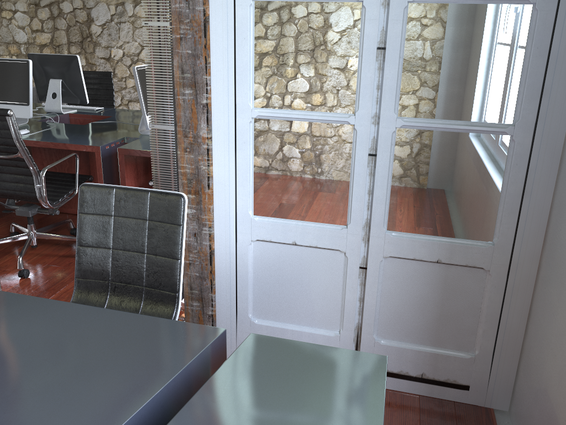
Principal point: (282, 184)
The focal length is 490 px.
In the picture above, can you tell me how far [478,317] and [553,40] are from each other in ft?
3.50

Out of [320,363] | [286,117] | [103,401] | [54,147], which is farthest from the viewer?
[54,147]

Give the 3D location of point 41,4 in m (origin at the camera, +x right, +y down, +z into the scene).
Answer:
(-2.57, -1.91, 5.20)

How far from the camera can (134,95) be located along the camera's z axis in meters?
5.26

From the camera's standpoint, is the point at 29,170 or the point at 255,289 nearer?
the point at 255,289

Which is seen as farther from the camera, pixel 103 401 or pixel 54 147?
pixel 54 147

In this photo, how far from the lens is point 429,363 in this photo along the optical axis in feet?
6.70

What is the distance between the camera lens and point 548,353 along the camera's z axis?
1632 millimetres

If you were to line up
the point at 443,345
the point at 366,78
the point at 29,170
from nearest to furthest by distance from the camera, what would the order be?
the point at 366,78 < the point at 443,345 < the point at 29,170

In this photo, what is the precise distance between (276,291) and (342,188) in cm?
56

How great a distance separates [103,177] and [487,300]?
2389 mm

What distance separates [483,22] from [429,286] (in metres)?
1.00

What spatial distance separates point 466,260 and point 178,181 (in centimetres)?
120

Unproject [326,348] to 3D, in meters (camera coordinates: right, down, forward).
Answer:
(0.12, 0.44, 1.33)

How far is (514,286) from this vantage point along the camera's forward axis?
1.86m

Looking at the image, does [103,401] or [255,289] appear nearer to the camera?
[103,401]

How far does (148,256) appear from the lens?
1.78 m

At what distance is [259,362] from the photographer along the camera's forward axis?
1272mm

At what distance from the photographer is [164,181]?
2.08m

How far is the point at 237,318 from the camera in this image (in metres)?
2.21

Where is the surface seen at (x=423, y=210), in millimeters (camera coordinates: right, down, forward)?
(535, 97, 1869)

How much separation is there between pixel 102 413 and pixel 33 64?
3808mm

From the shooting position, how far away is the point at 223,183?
202 centimetres
